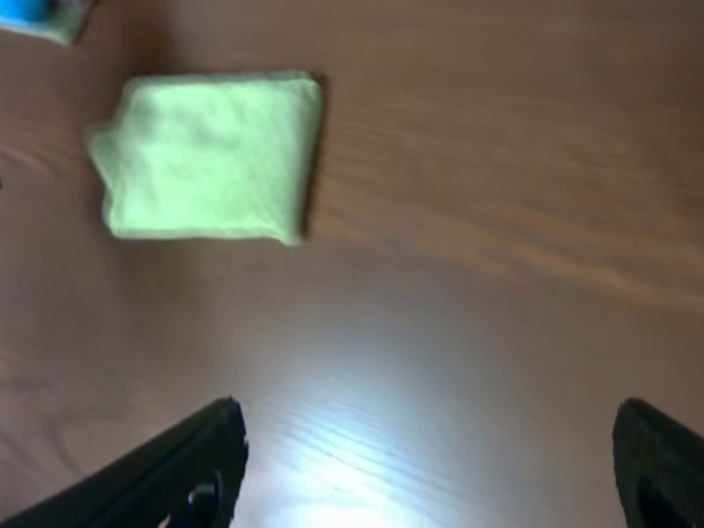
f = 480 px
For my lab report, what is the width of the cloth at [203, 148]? Probably around 12.2 centimeters.
